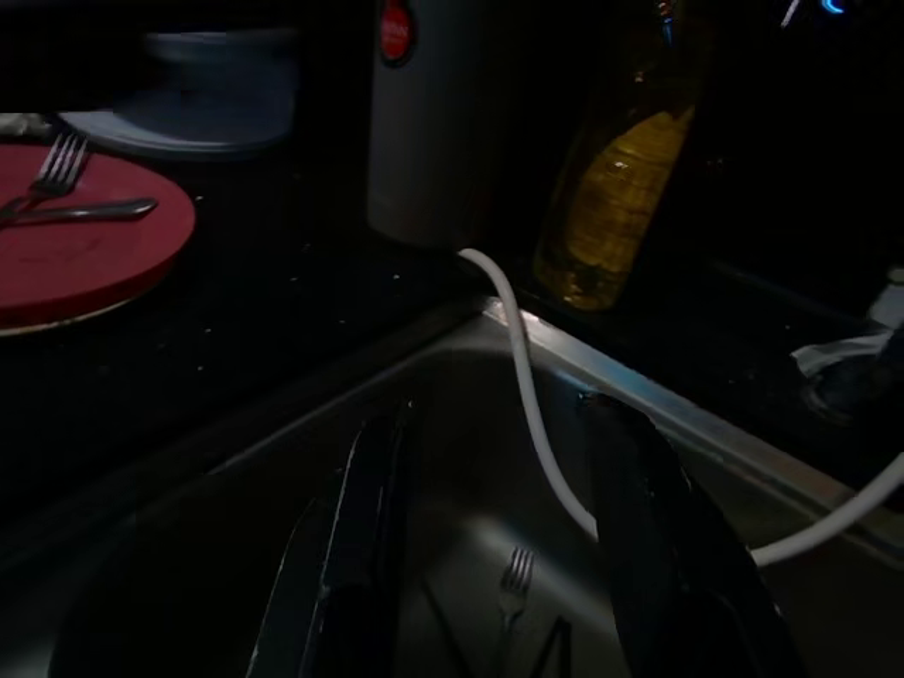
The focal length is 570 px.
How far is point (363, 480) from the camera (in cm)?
8.0
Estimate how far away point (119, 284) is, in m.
0.326
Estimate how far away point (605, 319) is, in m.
0.449
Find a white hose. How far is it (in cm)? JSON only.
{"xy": [890, 479], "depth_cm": 32.6}
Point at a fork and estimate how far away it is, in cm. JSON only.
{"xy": [58, 175], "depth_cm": 42.2}
